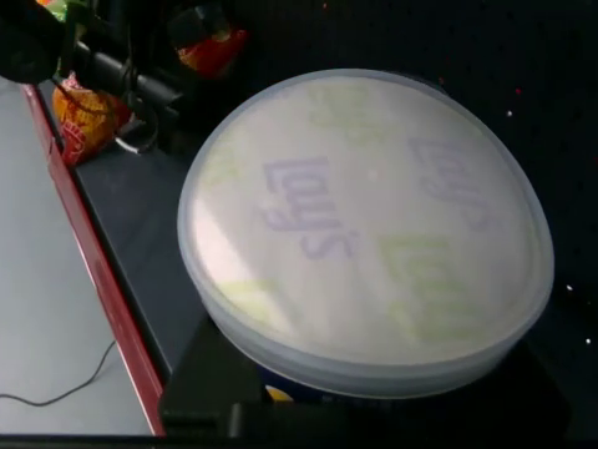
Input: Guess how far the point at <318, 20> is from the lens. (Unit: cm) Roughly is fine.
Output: Maybe 48 centimetres.
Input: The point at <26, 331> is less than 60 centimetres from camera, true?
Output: no
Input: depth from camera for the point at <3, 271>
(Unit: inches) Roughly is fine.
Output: The camera is 64 inches from the point at <3, 271>.
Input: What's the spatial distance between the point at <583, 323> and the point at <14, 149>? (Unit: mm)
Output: About 2577 millimetres apart.
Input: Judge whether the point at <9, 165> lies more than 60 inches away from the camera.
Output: yes
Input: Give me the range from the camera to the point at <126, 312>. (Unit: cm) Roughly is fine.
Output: Roughly 39 centimetres.
